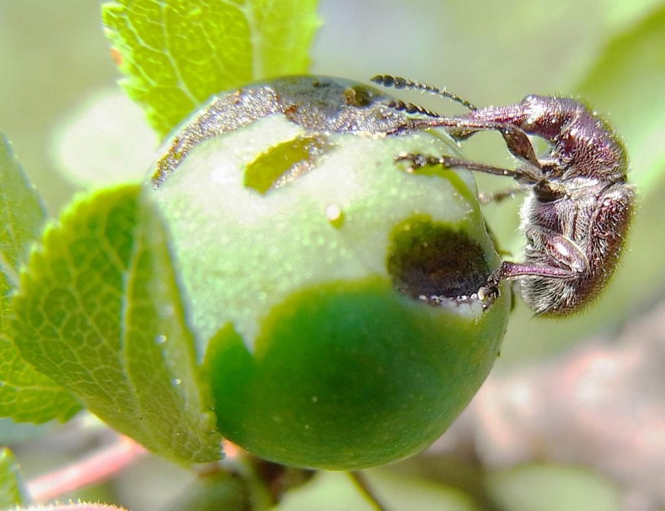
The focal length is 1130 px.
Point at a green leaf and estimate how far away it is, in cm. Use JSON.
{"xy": [116, 324], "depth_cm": 3.2}
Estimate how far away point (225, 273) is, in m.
0.033
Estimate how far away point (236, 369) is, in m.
0.034
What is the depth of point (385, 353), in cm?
3.4
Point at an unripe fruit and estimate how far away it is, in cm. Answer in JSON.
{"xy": [327, 273], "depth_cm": 3.3}
